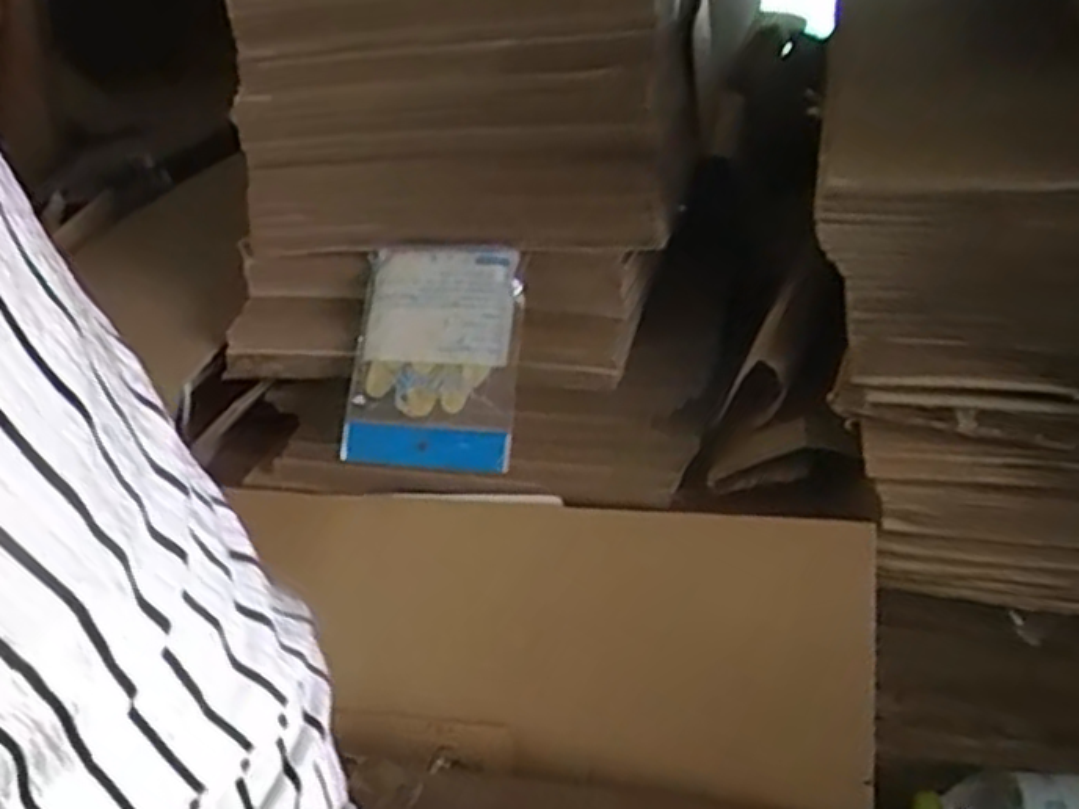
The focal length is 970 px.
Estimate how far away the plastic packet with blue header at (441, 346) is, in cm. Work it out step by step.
Edge pixels: (430, 246), (430, 470)
Actual span ≈ 17.4 cm
Span in the image = 470 - 246 = 224 px
Depth = focal length · actual span / span in the image = 970 · 17.4 / 224 = 75.3 cm
